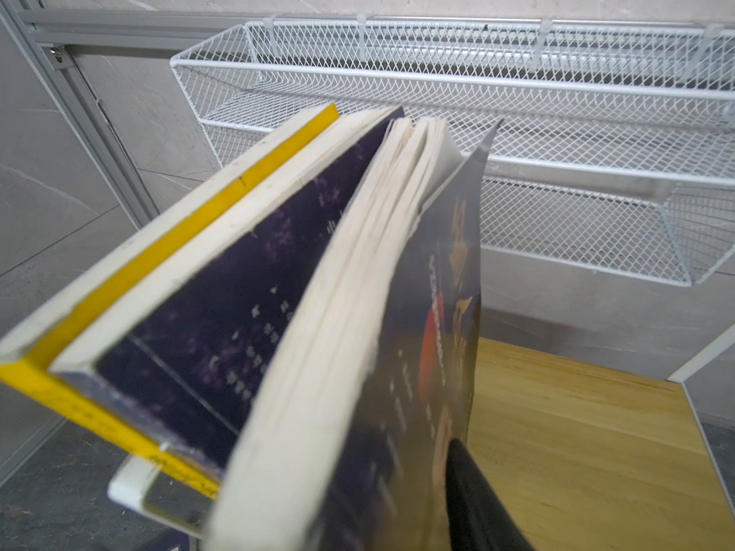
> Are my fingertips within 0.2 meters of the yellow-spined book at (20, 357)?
yes
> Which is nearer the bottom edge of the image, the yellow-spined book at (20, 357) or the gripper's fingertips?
the gripper's fingertips
